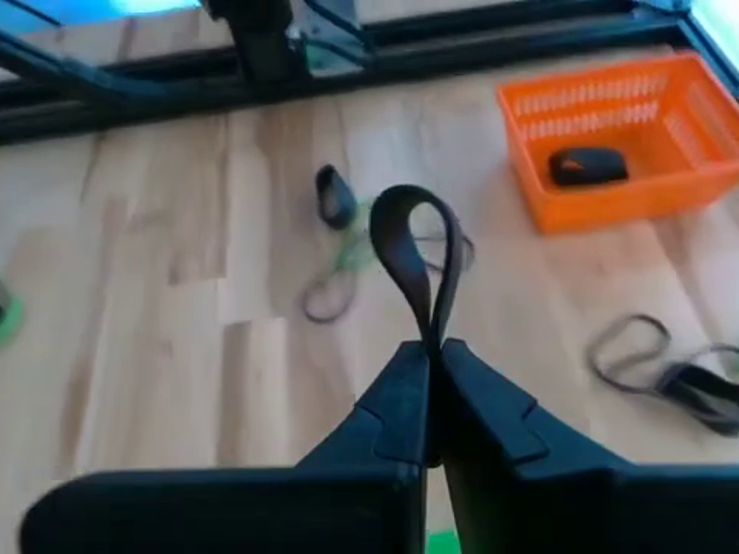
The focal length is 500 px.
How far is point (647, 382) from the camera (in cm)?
29.8
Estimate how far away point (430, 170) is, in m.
0.400
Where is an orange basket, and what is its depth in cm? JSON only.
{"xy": [652, 108], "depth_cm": 39.0}
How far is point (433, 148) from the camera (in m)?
0.412
